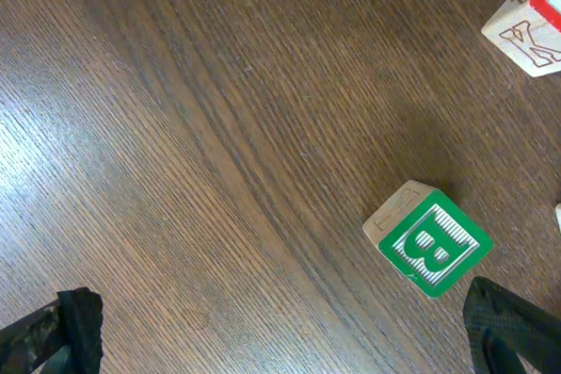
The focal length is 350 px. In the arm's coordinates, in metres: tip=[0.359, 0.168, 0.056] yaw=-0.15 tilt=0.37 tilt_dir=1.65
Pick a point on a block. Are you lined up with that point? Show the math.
Block: pixel (550, 27)
Where the gripper would land: (283, 243)
Offset right in the picture ≈ 0.092 m
Offset up in the picture ≈ 0.087 m
Picture right, in the arm's axes = (cos(yaw), sin(yaw)) = (cos(-0.15), sin(-0.15)) = (0.989, -0.149)
Picture up, in the arm's axes = (-sin(yaw), cos(yaw)) = (0.149, 0.989)
Move = offset right × picture right + offset up × picture up = 0.092 × (0.989, -0.149) + 0.087 × (0.149, 0.989) = (0.104, 0.072) m
New position = tip + move = (0.359, 0.168) + (0.104, 0.072) = (0.463, 0.240) m
Distance to move = √(0.104² + 0.072²) = 0.126 m
Lined up (within 0.02 m)? 0.126 ≥ 0.02, so no
